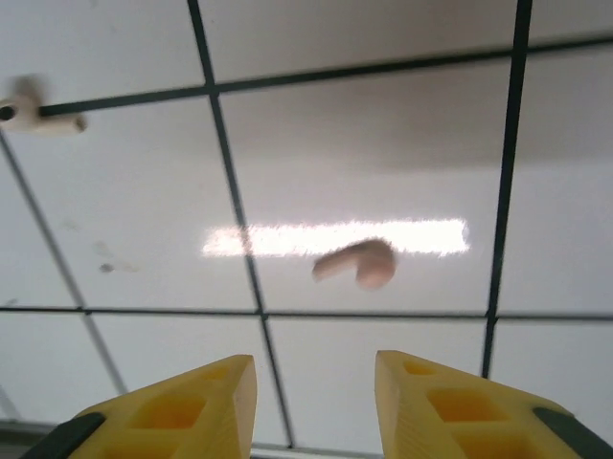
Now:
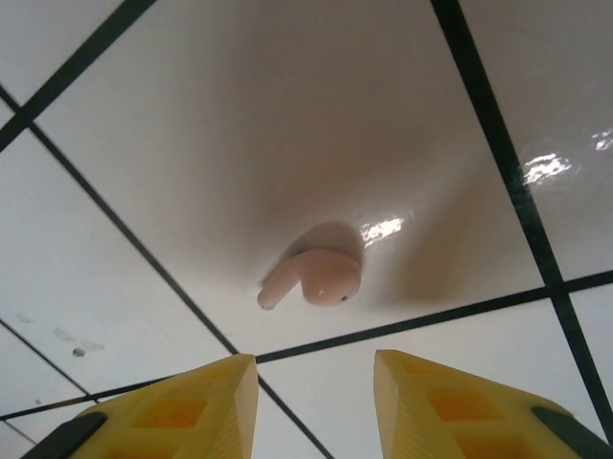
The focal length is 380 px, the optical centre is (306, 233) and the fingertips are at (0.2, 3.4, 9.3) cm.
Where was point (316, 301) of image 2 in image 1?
[362, 285]
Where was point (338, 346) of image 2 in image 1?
[340, 322]
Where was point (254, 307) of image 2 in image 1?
[305, 277]
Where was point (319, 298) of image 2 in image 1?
[365, 283]
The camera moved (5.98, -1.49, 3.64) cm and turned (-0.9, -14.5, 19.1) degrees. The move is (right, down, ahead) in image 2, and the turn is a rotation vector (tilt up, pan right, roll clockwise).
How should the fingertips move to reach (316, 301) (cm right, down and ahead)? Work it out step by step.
In image 1: (362, 285)
Lens distortion: small
Without the rotation = (362, 285) rotated by (0.9, 14.5, -19.1) degrees = (479, 243)
Shift in x = 479 - 316 = 163 px
Pixels from centre = 479 - 306 = 173 px
Depth = (focal length · move right - pixels from centre · move ahead) / shift = (380 · 5.98 - 173 · 3.64) / 163 = (2272.4 - 629.72) / 163 = 1642.68 / 163 = 10.1 cm
Right of the camera = (x - centre x) · depth / focal length = (316 - 306) · 10.1 / 380 = 0.3 cm
Down from the camera = (y - centre y) · depth / focal length = (301 - 233) · 10.1 / 380 = 1.8 cm
Offset = (right, down, depth) - fingertips = (0.3, 1.8, 10.1) - (0.2, 3.4, 9.3) = (0.1, -1.6, 0.8) cm
Would closing now pinch that exact spot? maybe
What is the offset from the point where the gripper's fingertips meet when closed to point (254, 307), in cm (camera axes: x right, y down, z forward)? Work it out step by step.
In image 1: (305, 277)
Lens distortion: small
Without the rotation = (305, 277) rotated by (0.9, 14.5, -19.1) degrees = (416, 254)
Shift in x = 416 - 254 = 162 px
Pixels from centre = 416 - 306 = 110 px
Depth = (focal length · move right - pixels from centre · move ahead) / shift = (380 · 5.98 - 110 · 3.64) / 162 = (2272.4 - 400.4) / 162 = 1872 / 162 = 11.6 cm
Right of the camera = (x - centre x) · depth / focal length = (254 - 306) · 11.6 / 380 = -1.6 cm
Down from the camera = (y - centre y) · depth / focal length = (307 - 233) · 11.6 / 380 = 2.3 cm
Offset = (right, down, depth) - fingertips = (-1.6, 2.3, 11.6) - (0.2, 3.4, 9.3) = (-1.8, -1.1, 2.3) cm
Would closing now pinch that exact spot? no
